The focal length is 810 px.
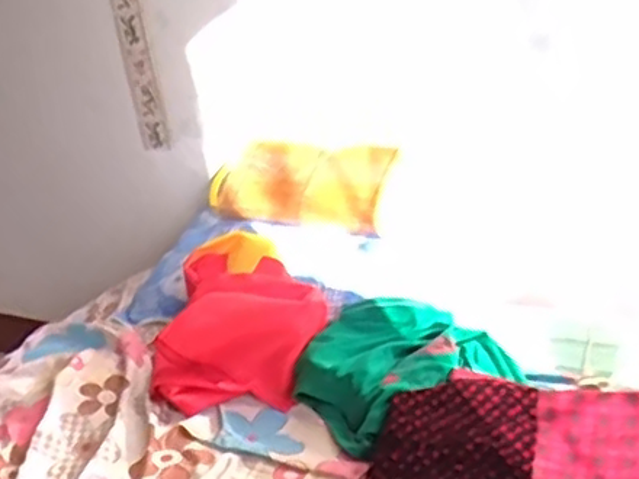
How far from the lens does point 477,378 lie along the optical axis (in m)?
1.006

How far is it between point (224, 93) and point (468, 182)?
48.3cm

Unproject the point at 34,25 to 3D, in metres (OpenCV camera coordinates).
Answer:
(-0.542, -0.407, 1.563)

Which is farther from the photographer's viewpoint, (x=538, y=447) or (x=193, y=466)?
(x=193, y=466)

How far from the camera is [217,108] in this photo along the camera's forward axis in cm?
148.3

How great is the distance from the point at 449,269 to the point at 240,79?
1.902ft

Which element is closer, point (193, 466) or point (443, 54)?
point (193, 466)

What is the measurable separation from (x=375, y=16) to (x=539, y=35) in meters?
0.268

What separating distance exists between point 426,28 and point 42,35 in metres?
0.743

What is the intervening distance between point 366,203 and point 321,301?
0.173 meters

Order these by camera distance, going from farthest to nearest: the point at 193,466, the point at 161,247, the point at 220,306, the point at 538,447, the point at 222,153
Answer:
the point at 161,247, the point at 222,153, the point at 220,306, the point at 193,466, the point at 538,447

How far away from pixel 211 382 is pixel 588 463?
0.502 m

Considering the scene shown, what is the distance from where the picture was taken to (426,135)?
4.926 ft

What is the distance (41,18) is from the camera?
154.3 cm

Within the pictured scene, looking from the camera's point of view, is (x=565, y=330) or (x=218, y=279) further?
(x=565, y=330)

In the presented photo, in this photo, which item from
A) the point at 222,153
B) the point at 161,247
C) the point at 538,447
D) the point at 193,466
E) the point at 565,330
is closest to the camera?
the point at 538,447

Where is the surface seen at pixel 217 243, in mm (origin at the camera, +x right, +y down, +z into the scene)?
(-157, 6, 1251)

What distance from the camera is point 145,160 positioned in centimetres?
158.4

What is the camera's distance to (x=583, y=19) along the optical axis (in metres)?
1.129

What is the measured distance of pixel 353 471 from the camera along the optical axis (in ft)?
3.176

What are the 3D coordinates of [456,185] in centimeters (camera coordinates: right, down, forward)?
(26.3, -10.4, 154.9)

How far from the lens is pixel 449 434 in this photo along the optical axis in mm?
942

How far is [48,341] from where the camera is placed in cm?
131.5
